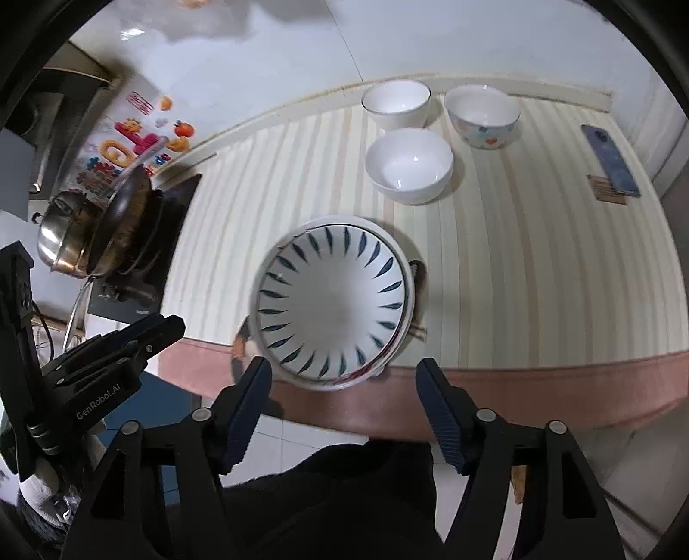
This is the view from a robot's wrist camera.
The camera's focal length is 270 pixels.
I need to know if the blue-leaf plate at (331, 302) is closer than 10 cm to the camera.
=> no
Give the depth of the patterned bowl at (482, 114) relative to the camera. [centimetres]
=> about 33.0 cm
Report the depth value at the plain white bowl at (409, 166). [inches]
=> about 13.8 in
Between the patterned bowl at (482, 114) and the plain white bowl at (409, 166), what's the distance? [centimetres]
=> about 17.9 cm
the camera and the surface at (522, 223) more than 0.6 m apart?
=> no
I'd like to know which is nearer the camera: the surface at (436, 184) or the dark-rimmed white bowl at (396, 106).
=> the surface at (436, 184)
